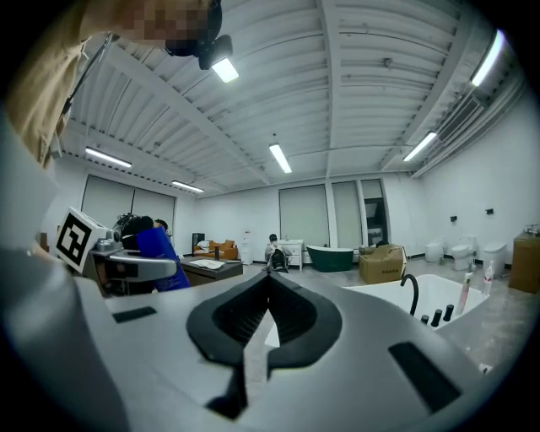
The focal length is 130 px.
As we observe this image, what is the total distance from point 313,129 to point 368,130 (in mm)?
1098

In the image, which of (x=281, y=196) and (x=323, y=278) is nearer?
(x=323, y=278)

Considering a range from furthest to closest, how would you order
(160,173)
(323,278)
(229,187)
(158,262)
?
(229,187)
(160,173)
(323,278)
(158,262)

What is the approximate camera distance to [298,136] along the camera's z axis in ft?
7.25

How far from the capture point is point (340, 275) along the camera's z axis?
254.6 cm

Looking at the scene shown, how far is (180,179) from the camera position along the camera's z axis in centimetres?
389.3

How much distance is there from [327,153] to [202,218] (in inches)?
218.19

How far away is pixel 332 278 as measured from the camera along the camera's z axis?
2473 millimetres

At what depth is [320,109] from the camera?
1553mm

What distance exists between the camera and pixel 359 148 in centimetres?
239.2

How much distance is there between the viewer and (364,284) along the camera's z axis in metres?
1.86

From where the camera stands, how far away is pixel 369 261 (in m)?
1.92

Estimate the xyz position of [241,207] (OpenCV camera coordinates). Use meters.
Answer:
(-1.001, -0.173, 4.754)

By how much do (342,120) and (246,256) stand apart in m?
4.32

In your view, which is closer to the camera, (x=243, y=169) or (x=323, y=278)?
(x=323, y=278)

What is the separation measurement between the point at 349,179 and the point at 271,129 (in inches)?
113.87

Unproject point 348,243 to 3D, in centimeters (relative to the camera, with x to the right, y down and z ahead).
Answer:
(239.3, 91.7, 335.7)
